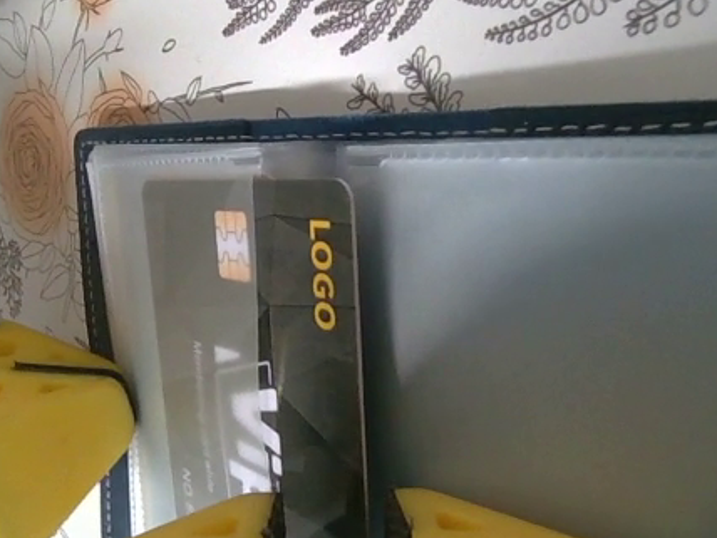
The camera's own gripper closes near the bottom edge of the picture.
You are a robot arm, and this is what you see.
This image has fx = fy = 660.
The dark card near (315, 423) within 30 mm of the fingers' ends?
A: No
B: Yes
B
